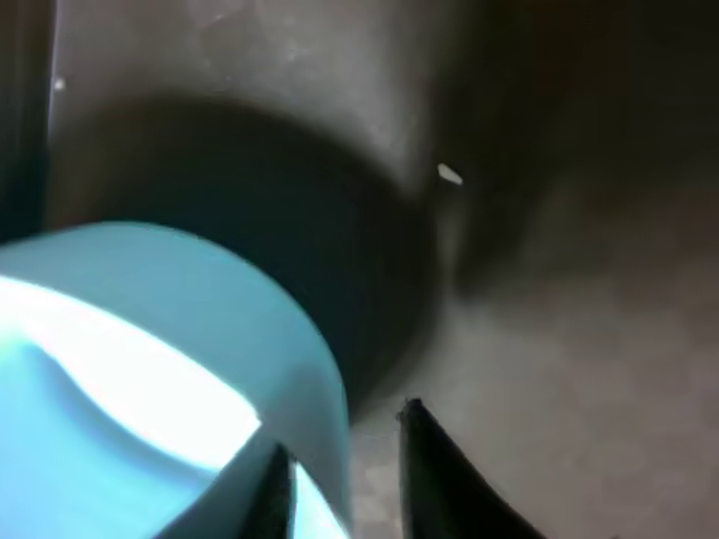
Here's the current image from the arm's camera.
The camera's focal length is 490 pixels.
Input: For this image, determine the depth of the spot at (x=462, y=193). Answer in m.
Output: ~0.100 meters.
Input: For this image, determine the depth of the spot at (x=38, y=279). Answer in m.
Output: ~0.075 meters.
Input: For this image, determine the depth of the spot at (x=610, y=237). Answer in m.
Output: ~0.100 meters.
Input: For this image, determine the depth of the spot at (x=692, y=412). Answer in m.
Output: ~0.118 meters.
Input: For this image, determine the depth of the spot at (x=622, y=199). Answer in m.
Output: ~0.096 meters.
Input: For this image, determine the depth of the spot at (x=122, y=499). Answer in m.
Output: ~0.131 meters.
